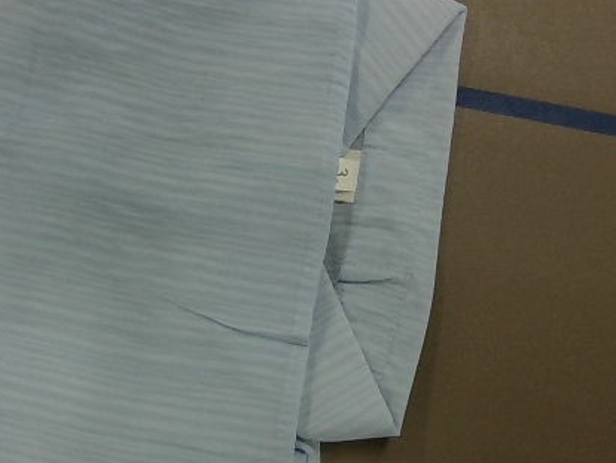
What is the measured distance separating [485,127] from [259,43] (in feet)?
0.369

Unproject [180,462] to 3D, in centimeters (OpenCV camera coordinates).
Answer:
(-5.5, 10.0, 29.4)

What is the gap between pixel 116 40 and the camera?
316mm

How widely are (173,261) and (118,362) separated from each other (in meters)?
0.051

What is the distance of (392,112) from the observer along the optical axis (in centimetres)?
32.4

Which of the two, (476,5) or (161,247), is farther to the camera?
(476,5)

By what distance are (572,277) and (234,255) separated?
0.153 meters

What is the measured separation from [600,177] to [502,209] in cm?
4.8

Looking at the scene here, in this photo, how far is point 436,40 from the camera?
33.0 centimetres

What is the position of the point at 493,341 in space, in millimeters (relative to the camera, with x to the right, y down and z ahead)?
(83, 49, 313)

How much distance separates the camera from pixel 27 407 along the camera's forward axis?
0.959 ft

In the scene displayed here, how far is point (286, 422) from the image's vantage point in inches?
11.57

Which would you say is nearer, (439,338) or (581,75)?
(439,338)

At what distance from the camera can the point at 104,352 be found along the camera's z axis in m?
0.300

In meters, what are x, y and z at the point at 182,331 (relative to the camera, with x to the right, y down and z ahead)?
(-0.056, 0.045, 0.303)

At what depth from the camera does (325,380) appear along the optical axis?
11.65 inches

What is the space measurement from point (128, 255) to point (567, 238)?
0.655 feet

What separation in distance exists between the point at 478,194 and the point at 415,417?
0.105 m

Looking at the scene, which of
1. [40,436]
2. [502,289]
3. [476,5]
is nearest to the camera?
[40,436]

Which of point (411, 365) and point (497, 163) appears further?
point (497, 163)

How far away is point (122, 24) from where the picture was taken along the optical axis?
0.317 m

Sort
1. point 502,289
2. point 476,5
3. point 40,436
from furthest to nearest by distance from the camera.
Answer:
1. point 476,5
2. point 502,289
3. point 40,436

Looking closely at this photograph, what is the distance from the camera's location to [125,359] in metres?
0.300
